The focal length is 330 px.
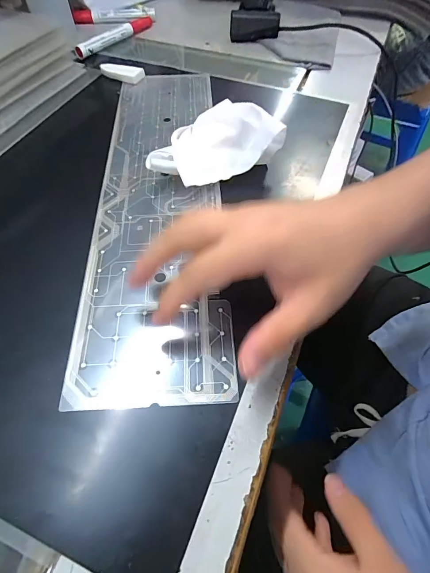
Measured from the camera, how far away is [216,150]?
0.991ft

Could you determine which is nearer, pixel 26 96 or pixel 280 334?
pixel 280 334

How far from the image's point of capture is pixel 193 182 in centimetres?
28.8

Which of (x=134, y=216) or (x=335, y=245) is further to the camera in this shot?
(x=134, y=216)

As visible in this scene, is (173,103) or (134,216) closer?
(134,216)

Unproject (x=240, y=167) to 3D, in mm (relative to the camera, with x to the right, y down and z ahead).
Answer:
(23, -107, 299)

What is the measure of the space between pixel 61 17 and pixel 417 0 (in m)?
0.544

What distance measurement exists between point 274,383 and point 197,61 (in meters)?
0.458

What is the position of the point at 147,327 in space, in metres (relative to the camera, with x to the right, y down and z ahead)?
(-0.048, 0.029, 0.235)

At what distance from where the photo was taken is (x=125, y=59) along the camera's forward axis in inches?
17.59

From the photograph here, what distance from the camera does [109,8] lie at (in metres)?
0.529

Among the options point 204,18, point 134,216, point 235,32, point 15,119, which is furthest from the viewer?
point 204,18

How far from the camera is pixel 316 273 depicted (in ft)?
0.607

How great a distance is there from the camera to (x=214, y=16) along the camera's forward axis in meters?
0.565

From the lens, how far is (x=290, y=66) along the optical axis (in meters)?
0.449

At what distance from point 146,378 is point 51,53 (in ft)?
1.326

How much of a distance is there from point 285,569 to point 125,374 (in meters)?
0.173

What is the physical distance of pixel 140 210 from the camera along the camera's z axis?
29.8 cm

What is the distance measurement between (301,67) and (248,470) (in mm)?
485

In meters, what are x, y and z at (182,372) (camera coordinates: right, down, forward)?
(-0.021, 0.057, 0.217)

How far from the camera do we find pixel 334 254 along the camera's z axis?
183mm

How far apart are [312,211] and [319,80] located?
1.153ft

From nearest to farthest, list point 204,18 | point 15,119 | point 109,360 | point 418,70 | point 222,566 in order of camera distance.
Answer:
point 222,566 < point 109,360 < point 15,119 < point 204,18 < point 418,70
